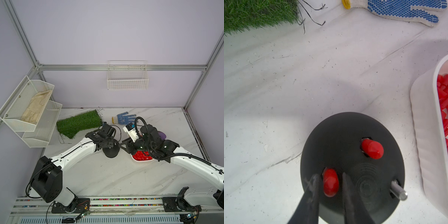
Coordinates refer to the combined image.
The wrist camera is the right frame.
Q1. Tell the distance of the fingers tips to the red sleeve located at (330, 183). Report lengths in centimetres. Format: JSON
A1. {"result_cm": 0.7}

